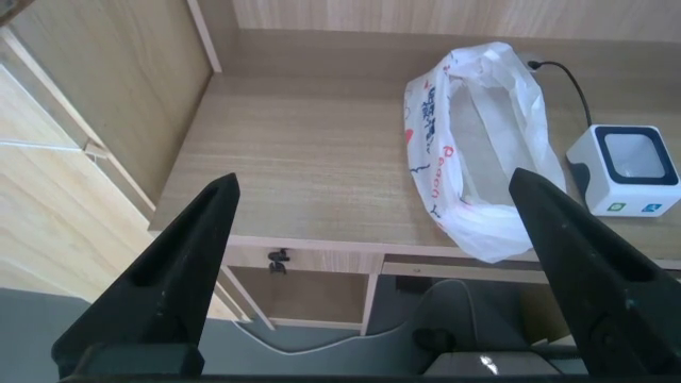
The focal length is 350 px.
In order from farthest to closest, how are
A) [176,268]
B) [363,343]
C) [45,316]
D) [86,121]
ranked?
[45,316] > [363,343] > [86,121] > [176,268]

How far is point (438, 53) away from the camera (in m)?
0.68

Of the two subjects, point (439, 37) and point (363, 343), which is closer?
point (439, 37)

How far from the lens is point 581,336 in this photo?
9.2 centimetres

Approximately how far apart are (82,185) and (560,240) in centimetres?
55.0

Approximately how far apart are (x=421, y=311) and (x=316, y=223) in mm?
770

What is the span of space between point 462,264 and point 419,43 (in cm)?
44.1

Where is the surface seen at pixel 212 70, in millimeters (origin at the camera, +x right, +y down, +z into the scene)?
(-232, -238, 650)

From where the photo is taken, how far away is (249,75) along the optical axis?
0.64 m

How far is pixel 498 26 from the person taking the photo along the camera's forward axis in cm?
69.0

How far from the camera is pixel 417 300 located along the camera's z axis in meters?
1.12

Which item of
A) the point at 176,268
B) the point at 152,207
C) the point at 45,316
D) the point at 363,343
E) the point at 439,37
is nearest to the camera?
the point at 176,268

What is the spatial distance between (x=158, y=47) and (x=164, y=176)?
18.7cm

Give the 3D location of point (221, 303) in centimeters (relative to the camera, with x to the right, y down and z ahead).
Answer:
(-29.2, 26.4, 89.1)

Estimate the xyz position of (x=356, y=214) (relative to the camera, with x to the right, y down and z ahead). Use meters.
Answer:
(0.026, 0.021, 0.479)

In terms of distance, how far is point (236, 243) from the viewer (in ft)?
1.56

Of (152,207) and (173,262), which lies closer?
(173,262)

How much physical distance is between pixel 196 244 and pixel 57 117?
1.274 ft

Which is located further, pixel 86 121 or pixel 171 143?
pixel 171 143

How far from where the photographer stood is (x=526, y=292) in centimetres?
109.0

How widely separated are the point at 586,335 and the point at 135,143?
525 millimetres

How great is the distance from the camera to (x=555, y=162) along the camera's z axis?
1.508ft

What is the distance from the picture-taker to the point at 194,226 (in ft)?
0.33
